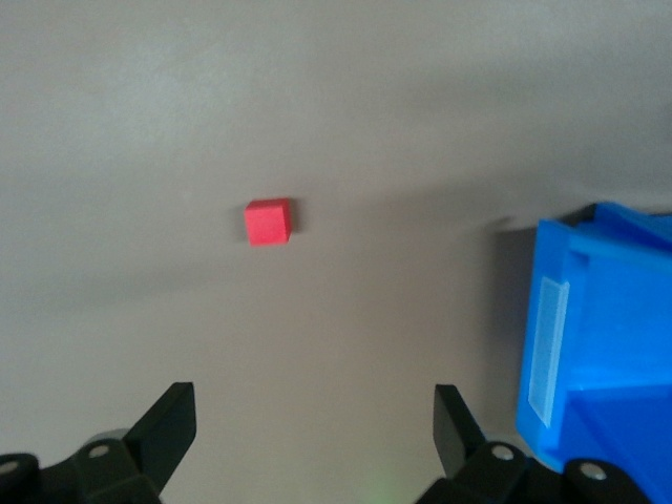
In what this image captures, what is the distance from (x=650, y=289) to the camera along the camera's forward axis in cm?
41.0

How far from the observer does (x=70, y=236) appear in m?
0.405

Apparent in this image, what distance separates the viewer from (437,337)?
434mm

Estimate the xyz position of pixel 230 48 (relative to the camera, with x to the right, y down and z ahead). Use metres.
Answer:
(-0.091, -0.174, 0.338)

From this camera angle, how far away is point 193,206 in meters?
0.390

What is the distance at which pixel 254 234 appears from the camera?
36.9cm

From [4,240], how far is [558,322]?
536 millimetres

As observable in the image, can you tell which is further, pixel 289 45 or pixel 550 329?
pixel 550 329

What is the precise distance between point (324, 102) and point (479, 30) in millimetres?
137

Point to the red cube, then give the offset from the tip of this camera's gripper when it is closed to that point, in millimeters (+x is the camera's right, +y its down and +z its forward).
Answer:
(268, 223), offset (-53, -92, 200)

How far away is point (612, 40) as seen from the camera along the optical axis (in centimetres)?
32.7

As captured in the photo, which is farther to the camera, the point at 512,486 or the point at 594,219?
the point at 594,219

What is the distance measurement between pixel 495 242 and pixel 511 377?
0.164 meters

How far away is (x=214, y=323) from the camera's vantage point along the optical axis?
43.7 cm

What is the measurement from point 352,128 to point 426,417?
336 mm

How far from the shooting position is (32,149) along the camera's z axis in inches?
14.72

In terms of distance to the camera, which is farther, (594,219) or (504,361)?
(504,361)

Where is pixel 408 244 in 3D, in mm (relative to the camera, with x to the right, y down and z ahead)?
(68, -12, 397)
